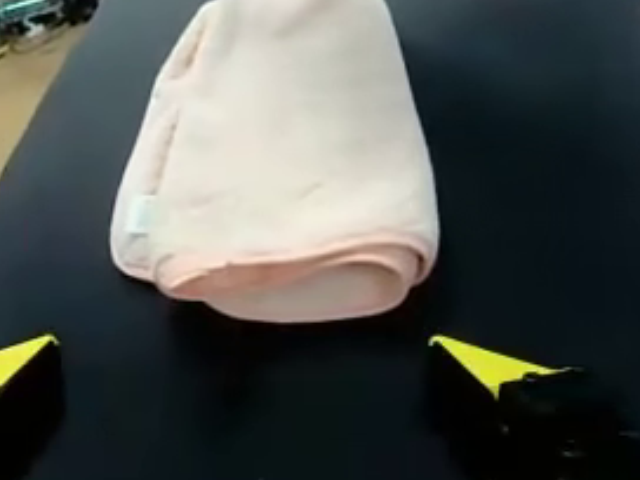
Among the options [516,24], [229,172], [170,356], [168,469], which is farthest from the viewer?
[516,24]

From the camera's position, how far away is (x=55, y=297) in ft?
0.966

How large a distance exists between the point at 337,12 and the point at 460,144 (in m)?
0.158

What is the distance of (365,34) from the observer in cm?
37.1

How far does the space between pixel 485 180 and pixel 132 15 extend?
0.441 m

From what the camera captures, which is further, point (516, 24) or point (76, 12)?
point (76, 12)

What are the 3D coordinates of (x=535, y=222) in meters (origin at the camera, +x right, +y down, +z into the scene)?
(0.137, -0.007, 0.297)

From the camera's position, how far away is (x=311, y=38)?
376mm

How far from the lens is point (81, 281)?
30.1cm

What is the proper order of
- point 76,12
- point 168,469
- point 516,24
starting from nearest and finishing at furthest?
point 168,469, point 516,24, point 76,12

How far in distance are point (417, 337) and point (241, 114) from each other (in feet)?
0.626

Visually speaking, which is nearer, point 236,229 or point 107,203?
point 236,229

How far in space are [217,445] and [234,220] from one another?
12.4 centimetres

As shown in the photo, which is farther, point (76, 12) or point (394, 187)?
point (76, 12)

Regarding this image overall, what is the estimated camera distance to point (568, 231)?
0.949 ft

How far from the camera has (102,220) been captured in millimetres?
331

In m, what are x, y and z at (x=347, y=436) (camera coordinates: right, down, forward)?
(0.016, 0.098, 0.236)

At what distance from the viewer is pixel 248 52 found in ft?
1.237

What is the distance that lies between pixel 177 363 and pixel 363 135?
6.96 inches

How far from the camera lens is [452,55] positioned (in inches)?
15.73

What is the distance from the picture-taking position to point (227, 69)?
1.209 ft

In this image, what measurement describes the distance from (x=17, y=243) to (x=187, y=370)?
0.176 meters

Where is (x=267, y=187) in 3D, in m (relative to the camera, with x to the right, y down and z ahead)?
(-0.031, -0.031, 0.290)
